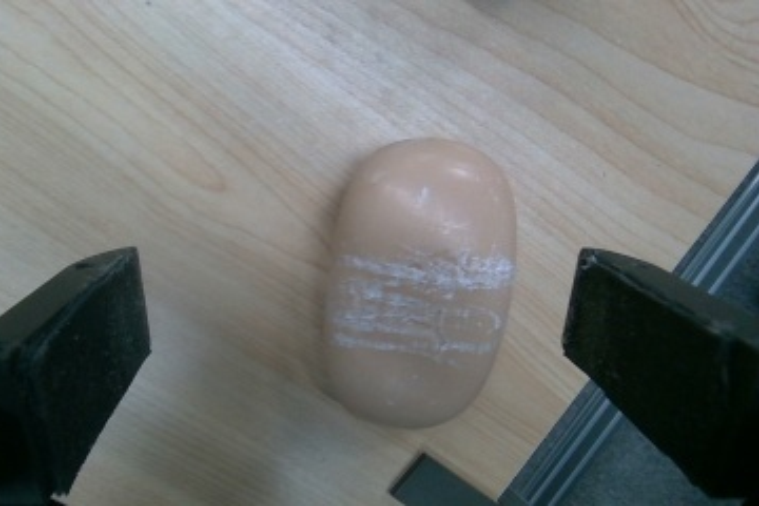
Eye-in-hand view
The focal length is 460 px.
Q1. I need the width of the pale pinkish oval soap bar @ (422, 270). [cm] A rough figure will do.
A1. 5

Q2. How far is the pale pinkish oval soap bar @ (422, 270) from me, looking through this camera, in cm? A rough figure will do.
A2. 13

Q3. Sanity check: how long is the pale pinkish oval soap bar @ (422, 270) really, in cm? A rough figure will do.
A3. 9

